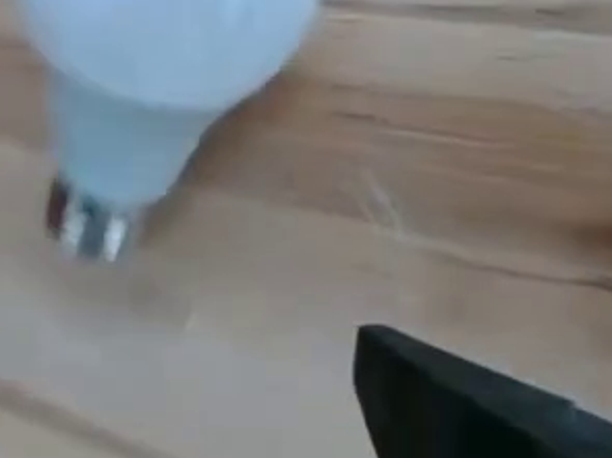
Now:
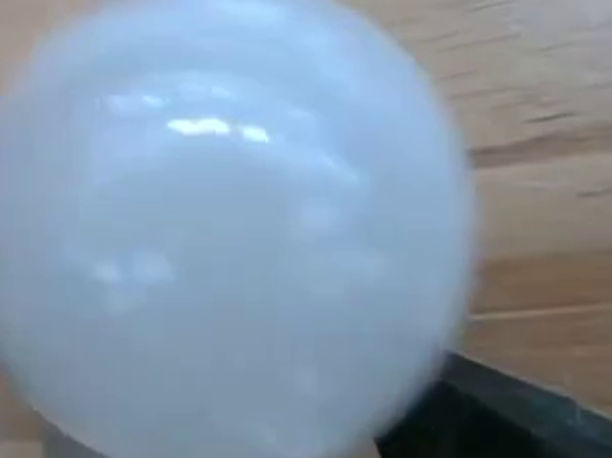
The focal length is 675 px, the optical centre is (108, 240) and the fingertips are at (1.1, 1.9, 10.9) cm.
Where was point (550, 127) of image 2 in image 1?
[496, 0]
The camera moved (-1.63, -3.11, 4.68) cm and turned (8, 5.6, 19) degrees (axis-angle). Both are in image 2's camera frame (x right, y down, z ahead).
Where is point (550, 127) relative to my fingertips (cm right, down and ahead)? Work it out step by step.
Match in image 1: (496, 0)
Lens distortion: small
With the camera's turn undone = (496, 0) rotated by (-8, -5.6, -19) degrees = (324, 17)
Parallax in x = 324 − 550 = -226 px
Pixels from centre = 324 − 108 = 216 px
Depth = (focal length × move right − pixels from centre × move ahead) ÷ parallax = (675 × (-1.63) − 216 × 4.68) ÷ (-226) = (-1100.25 − 1010.88) ÷ (-226) = -2111.13 ÷ (-226) = 9.3 cm
Right of the camera = (x − centre x) × depth ÷ focal length = (550 − 108) × 9.3 ÷ 675 = 6.1 cm
Down from the camera = (y − centre y) × depth ÷ focal length = (127 − 240) × 9.3 ÷ 675 = -1.6 cm
From the fingertips = (right, down, depth) − fingertips = (6.1, -1.6, 9.3) − (1.1, 1.9, 10.9) = (5.0, -3.5, -1.6) cm
Would closing now pinch that exact spot? no
